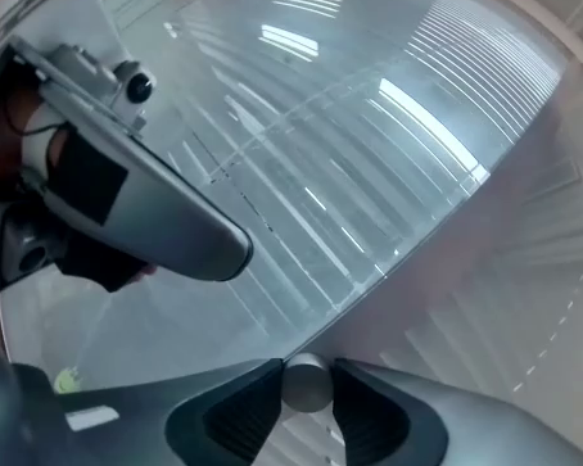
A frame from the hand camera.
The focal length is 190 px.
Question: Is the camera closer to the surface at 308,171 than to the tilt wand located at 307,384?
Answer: No.

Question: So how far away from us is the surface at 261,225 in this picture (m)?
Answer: 0.174

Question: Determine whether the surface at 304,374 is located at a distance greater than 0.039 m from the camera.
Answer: Yes.

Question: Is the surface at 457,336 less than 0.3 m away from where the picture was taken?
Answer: Yes.

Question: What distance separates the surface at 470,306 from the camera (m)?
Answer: 0.115

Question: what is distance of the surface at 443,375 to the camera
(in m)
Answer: 0.107

